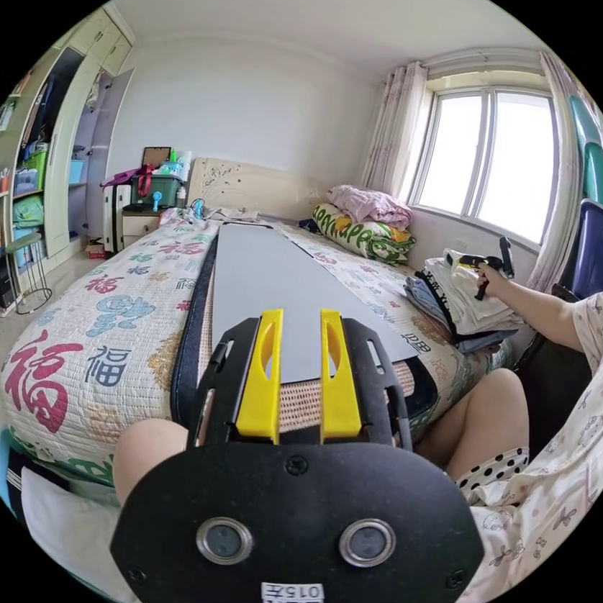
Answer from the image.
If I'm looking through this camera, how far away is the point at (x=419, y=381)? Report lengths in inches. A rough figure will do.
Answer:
24 in
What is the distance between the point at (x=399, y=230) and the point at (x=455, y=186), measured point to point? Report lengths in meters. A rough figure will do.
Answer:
1.26 m
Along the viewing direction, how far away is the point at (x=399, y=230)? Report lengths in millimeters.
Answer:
2552 mm
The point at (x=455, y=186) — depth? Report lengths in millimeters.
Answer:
2243 mm
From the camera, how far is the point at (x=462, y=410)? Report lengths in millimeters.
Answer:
611 mm
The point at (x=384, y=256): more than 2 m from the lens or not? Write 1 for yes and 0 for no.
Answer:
1
